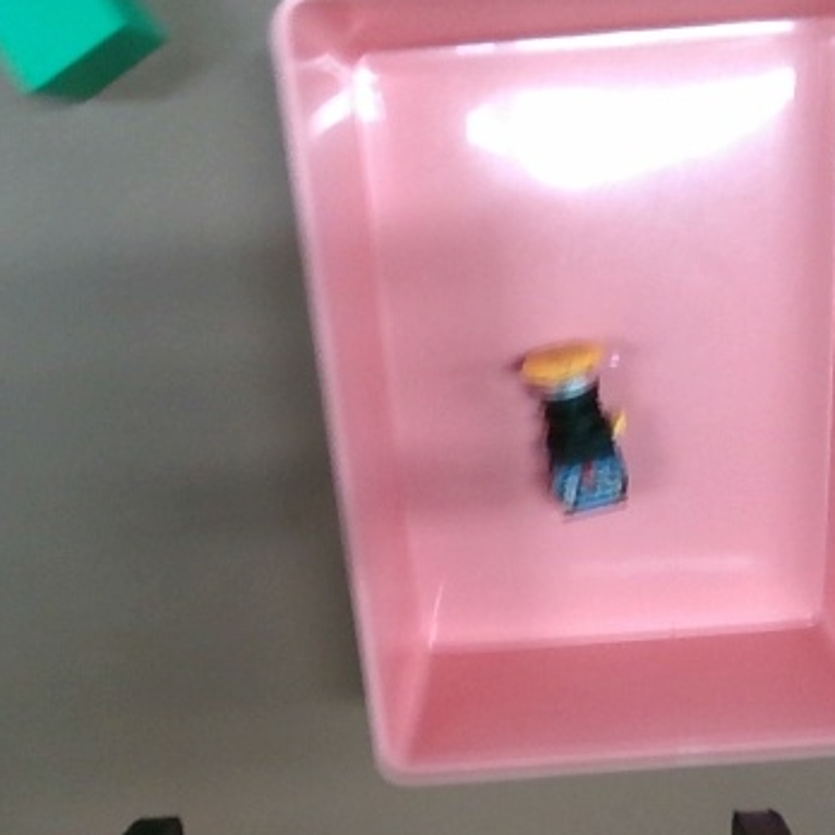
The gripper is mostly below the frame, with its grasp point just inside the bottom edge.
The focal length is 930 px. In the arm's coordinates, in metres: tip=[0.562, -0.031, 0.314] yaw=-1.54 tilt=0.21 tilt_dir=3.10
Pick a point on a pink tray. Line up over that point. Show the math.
Pink tray: at (677, 161)
Going straight down, the gripper lands at: (502, 405)
Offset right in the image ≈ 0.082 m
Offset up in the image ≈ 0.115 m
Image right, in the arm's axes = (cos(yaw), sin(yaw)) = (cos(-1.54), sin(-1.54)) = (0.031, -1.000)
Image up, in the arm's axes = (-sin(yaw), cos(yaw)) = (1.000, 0.031)
Move = offset right · image right + offset up · image up = 0.082 · (0.031, -1.000) + 0.115 · (1.000, 0.031) = (0.118, -0.078) m
Target = tip + move = (0.562, -0.031) + (0.118, -0.078) = (0.680, -0.109) m
Length of the move = √(0.118² + (-0.078)²) = 0.141 m
Already lined up (within 0.02 m)? 0.141 ≥ 0.02, so no
